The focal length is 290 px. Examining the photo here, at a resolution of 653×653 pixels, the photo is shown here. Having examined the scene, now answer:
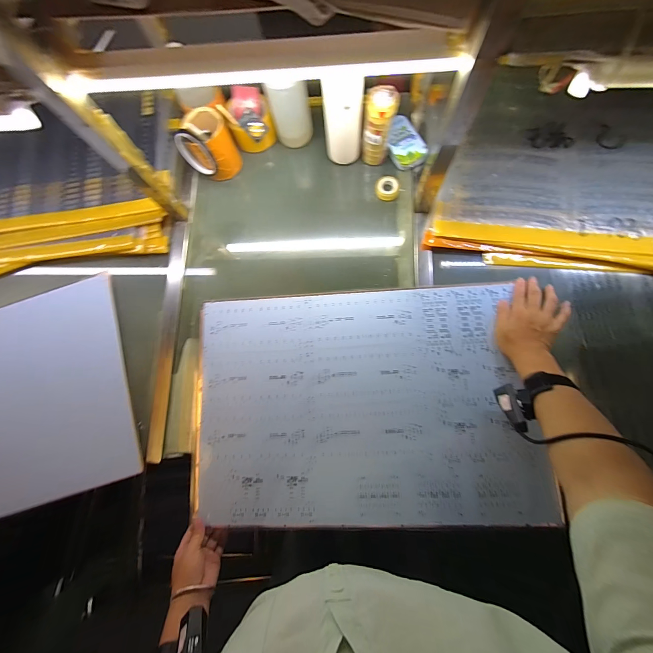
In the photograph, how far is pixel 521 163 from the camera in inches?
22.50

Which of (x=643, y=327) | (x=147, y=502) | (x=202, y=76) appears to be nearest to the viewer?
(x=202, y=76)

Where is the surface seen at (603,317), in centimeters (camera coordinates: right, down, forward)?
(50.5, -1.6, 53.6)

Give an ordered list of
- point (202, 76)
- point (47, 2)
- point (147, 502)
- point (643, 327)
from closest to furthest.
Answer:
point (47, 2), point (202, 76), point (643, 327), point (147, 502)

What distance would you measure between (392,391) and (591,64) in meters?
0.484

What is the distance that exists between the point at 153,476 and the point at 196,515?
0.677 meters

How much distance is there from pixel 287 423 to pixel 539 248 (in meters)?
0.577

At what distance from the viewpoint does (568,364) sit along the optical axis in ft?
1.809

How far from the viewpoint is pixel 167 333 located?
0.589 meters

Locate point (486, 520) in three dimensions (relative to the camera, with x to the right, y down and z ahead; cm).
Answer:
(26.4, 32.0, 48.3)

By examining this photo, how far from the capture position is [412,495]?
19.79 inches

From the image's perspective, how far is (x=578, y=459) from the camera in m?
0.336

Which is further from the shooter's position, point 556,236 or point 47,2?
point 556,236

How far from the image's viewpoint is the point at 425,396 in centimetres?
53.2

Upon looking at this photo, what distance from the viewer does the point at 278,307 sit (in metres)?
0.583

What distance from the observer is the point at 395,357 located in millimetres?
550

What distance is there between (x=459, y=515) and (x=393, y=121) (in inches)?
29.58

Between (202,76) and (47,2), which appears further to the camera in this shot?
(202,76)

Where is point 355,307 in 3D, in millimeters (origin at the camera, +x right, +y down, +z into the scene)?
(56, -38, 570)

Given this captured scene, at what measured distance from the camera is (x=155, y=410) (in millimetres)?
561

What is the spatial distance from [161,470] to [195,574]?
72.0 centimetres

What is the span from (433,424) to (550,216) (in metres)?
0.453

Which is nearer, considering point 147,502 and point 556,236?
point 556,236
